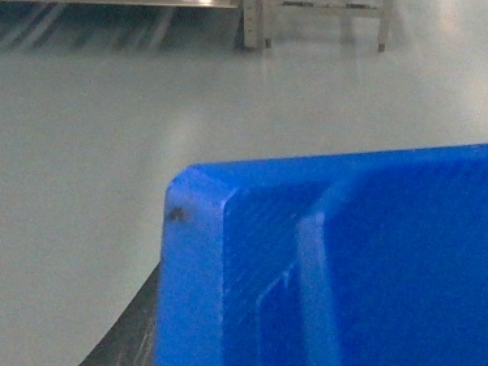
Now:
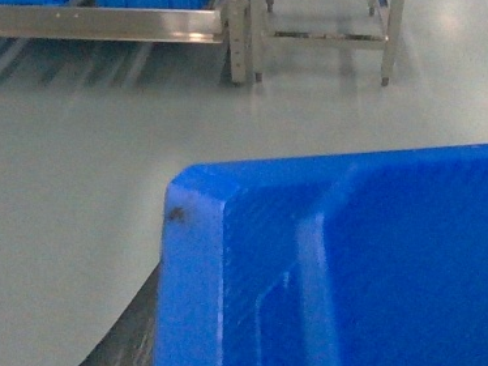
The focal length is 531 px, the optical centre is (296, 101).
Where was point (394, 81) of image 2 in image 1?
[390, 48]
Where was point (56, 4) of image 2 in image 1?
out of view
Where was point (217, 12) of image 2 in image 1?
out of view
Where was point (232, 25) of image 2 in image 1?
out of view
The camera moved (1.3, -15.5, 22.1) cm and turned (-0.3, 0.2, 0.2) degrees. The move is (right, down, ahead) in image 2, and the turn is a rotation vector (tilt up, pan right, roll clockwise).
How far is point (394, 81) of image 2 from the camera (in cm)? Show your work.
In image 1: (390, 48)
Lens distortion: small
Without the rotation = (390, 48) rotated by (0.3, -0.2, -0.2) degrees = (388, 45)
Shift in y = 45 - 81 = -36 px
Pixels from centre = 45 - 101 = -56 px
Depth = (focal length × move down - pixels from centre × move ahead) / shift = (531 × (-15.5) - (-56) × 22.1) / (-36) = (-8230.5 - (-1237.6)) / (-36) = -6992.9 / (-36) = 194.2 cm
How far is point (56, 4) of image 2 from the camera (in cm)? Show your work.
In image 1: out of view, so can't triangulate
Estimated depth ≈ 163.4 cm
